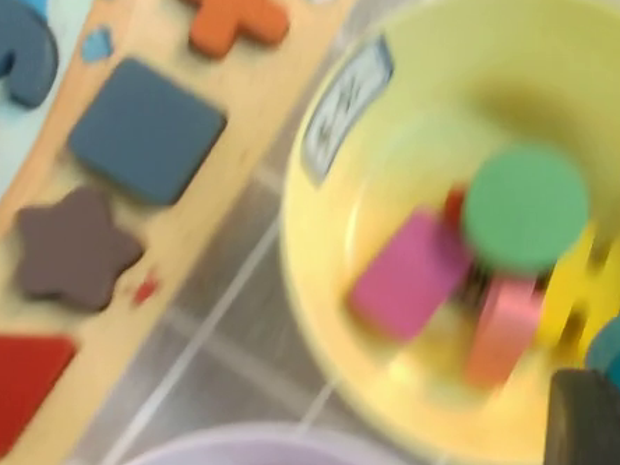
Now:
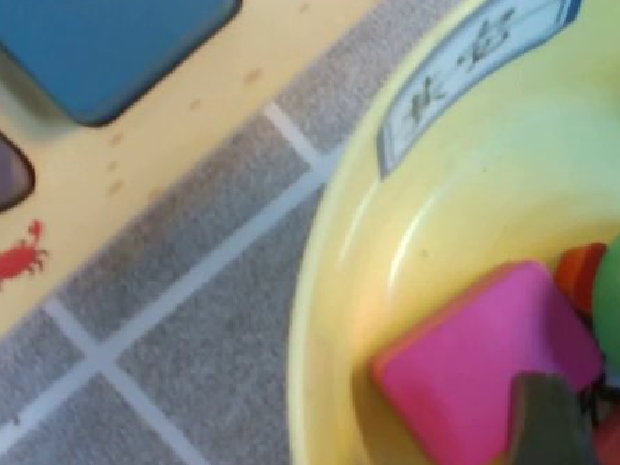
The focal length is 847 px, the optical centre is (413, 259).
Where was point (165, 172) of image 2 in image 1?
[210, 223]
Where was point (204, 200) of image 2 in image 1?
[235, 232]
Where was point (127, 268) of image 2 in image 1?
[204, 281]
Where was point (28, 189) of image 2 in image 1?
[140, 251]
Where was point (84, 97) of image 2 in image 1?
[157, 193]
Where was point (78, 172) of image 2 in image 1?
[164, 235]
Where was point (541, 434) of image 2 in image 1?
on the gripper
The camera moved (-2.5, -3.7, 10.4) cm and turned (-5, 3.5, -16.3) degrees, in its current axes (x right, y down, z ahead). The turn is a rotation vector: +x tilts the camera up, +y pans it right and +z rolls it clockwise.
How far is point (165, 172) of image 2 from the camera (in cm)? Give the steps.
In image 1: (210, 223)
Lens distortion: small
With the camera's turn undone = (210, 223) rotated by (5, -3.5, 16.3) degrees = (182, 84)
Shift in y = 84 - 172 = -88 px
Pixels from centre = 84 - 259 = -175 px
Depth = (focal length * move down - pixels from centre * move ahead) / shift = (847 * (-3.7) - (-175) * 10.4) / (-88) = (-3133.9 - (-1820)) / (-88) = -1313.9 / (-88) = 14.9 cm
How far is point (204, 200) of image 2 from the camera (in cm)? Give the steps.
In image 1: (235, 232)
Lens distortion: small
With the camera's turn undone = (235, 232) rotated by (5, -3.5, 16.3) degrees = (205, 100)
Shift in y = 100 - 200 = -100 px
Pixels from centre = 100 - 259 = -159 px
Depth = (focal length * move down - pixels from centre * move ahead) / shift = (847 * (-3.7) - (-159) * 10.4) / (-100) = (-3133.9 - (-1653.6)) / (-100) = -1480.3 / (-100) = 14.8 cm
